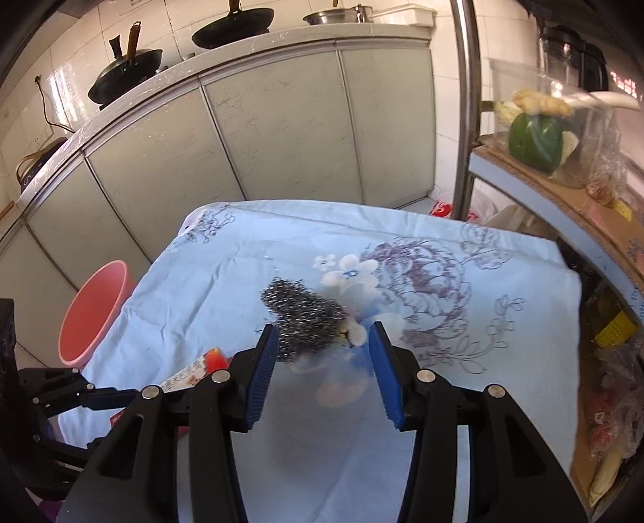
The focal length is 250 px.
Operator: What's the z-distance of the ball located at column 302, row 318 from the camera? Round it.
Robot: 7 inches
Operator: which one closer to camera, the spot at column 428, row 442 or the spot at column 516, row 211?
Robot: The spot at column 428, row 442
Operator: How much distance separates the camera from the spot at column 319, row 335? Round it.
Robot: 7 inches
Operator: distance the spot at column 374, row 279 and the ball located at column 302, row 318
Round it.
Robot: 3 inches
Operator: Which is farther from the spot the photo was taken from, the spot at column 374, row 279 or the spot at column 415, row 96?
Robot: The spot at column 415, row 96
Operator: Give an estimate of the distance between the spot at column 428, row 442 and the spot at column 266, row 184. Round it.
Robot: 30 inches
